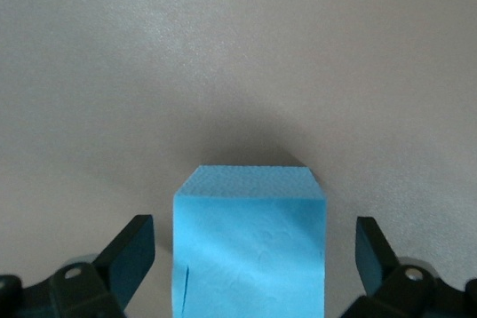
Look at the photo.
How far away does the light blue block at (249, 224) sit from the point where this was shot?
13.1 cm
